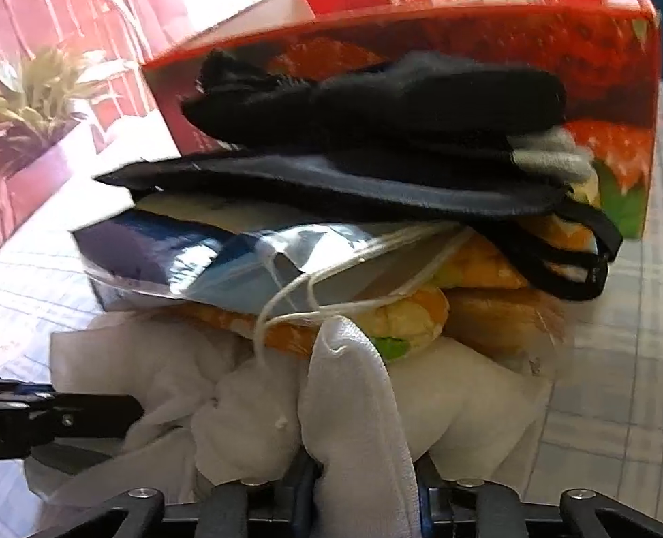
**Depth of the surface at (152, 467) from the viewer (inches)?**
6.4 inches

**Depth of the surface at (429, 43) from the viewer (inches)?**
8.7 inches

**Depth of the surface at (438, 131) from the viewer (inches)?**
6.5 inches

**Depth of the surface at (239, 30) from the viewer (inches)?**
15.1 inches

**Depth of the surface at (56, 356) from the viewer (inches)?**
8.3 inches

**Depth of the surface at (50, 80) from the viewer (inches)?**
21.8 inches

